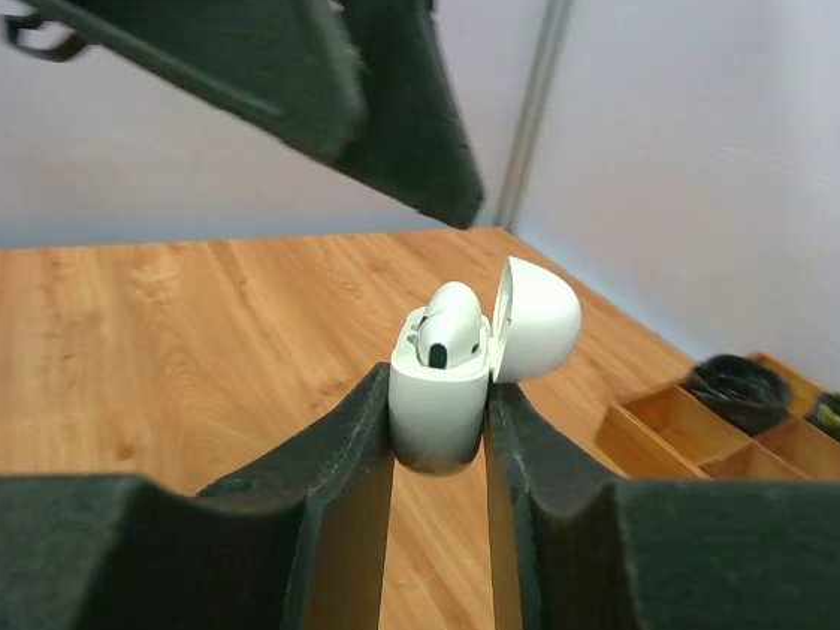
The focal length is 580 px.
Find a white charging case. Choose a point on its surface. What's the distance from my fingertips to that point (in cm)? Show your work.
Where the fingertips would meet: at (441, 378), depth: about 14.9 cm
White charging case: at (435, 406), depth: about 11.1 cm
Ahead = object depth - fingertip depth = 11.1 - 14.9 = -3.8 cm
Right of the fingertips: about 0.1 cm
Down from the fingertips: about 0.0 cm
Distance = sqrt(ahead^2 + right^2 + down^2) = sqrt((-3.8)^2 + 0.1^2 + 0.0^2) = 3.8 cm
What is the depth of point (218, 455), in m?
0.422
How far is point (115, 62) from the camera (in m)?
0.607
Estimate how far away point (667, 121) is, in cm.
73.5
